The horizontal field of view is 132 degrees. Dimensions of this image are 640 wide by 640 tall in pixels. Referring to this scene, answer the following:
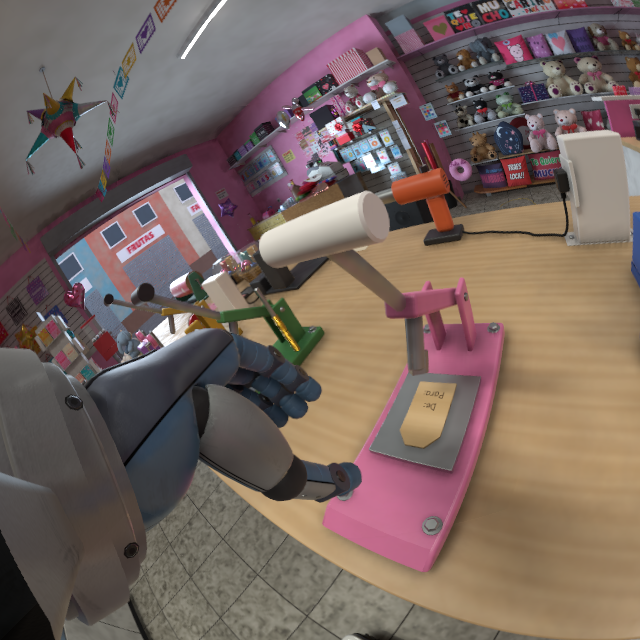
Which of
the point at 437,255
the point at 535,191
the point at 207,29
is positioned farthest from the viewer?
the point at 535,191

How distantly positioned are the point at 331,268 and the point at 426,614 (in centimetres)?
124.0

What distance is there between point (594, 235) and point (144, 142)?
4.97 metres

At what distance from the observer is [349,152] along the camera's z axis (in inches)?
133.86

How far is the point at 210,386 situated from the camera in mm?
79

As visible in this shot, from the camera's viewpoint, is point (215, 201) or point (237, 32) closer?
point (237, 32)

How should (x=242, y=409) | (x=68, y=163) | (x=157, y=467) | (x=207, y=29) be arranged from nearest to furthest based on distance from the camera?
(x=157, y=467), (x=242, y=409), (x=207, y=29), (x=68, y=163)

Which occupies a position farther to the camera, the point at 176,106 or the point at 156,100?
the point at 176,106

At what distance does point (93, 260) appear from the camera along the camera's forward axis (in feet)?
27.56

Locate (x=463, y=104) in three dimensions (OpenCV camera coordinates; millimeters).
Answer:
(2010, -3018, 2713)

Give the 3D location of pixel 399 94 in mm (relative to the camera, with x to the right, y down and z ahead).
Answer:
(966, -2739, 2513)

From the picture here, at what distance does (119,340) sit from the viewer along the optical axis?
1246mm

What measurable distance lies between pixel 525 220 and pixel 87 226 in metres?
5.18

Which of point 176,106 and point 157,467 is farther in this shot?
point 176,106

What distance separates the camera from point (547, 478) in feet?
0.52

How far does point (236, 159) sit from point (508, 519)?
20.289 ft

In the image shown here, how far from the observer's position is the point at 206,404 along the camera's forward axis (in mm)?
73

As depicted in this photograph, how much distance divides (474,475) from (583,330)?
0.759 ft

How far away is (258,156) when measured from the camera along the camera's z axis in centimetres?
486.3

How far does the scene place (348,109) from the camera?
2874 millimetres

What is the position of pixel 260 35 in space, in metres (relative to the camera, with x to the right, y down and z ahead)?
(-0.694, -3.318, 1.979)

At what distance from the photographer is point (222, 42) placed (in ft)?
5.92

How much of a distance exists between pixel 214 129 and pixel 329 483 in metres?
6.26
